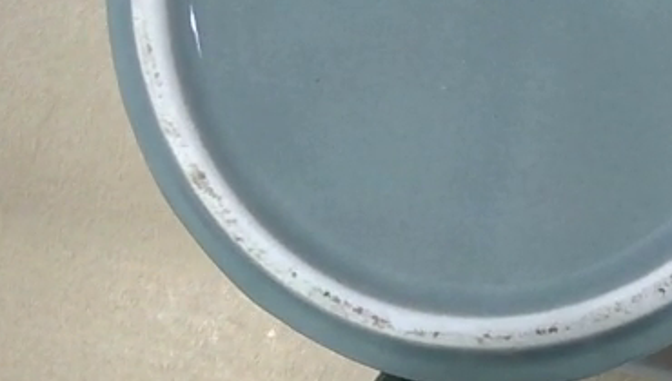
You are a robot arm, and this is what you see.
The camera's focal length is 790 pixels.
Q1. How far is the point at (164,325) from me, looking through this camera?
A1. 0.228 metres

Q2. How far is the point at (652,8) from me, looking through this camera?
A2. 0.094 metres

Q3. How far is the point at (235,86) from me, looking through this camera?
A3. 0.108 metres

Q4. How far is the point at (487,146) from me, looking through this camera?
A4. 0.099 metres

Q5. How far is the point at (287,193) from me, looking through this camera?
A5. 0.106 metres

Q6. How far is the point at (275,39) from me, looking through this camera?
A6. 0.107 metres

